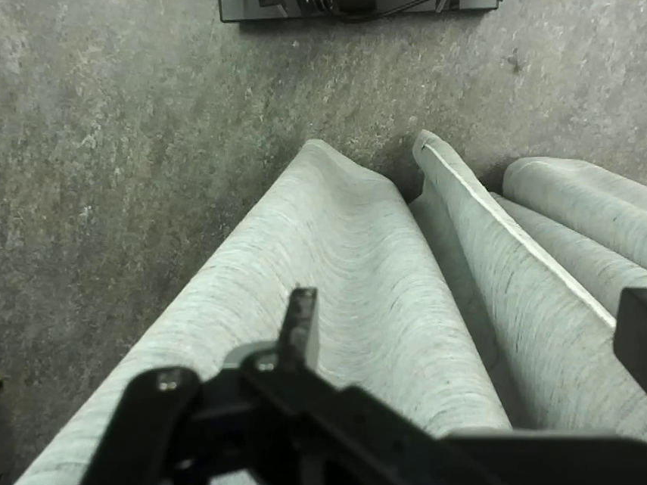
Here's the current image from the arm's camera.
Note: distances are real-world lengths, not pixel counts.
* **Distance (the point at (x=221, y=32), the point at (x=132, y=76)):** 0.25 metres.
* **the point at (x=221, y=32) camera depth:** 1.34 metres.
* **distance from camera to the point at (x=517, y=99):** 1.31 metres.
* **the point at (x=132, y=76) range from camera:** 1.39 metres.
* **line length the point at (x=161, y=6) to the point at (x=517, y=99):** 0.88 metres.
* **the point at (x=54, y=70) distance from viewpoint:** 1.41 metres.
